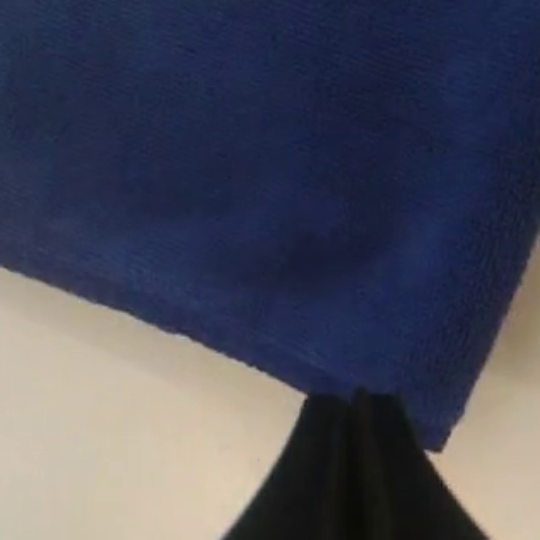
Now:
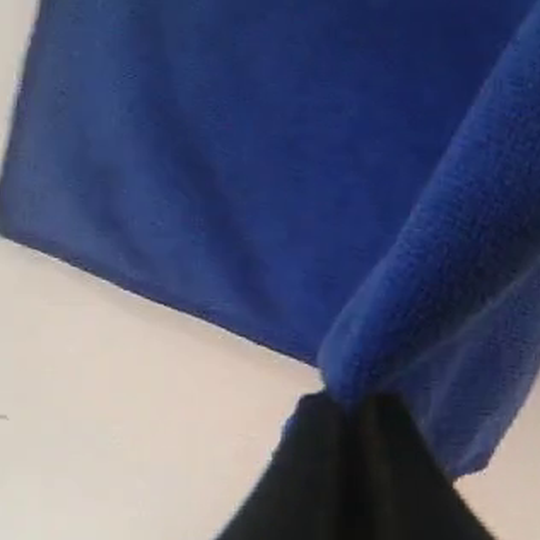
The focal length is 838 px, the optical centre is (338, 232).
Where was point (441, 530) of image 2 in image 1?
on the gripper
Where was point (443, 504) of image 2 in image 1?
on the gripper
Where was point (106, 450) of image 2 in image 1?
out of view
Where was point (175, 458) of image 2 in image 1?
out of view
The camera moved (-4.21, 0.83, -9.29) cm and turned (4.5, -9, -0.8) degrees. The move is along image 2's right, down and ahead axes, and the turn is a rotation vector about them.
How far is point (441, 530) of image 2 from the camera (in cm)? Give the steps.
Match in image 1: it moves with the camera, so can't triangulate
Estimated depth ≈ 8.1 cm
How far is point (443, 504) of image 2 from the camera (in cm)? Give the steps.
Match in image 1: it moves with the camera, so can't triangulate
Estimated depth ≈ 8.6 cm
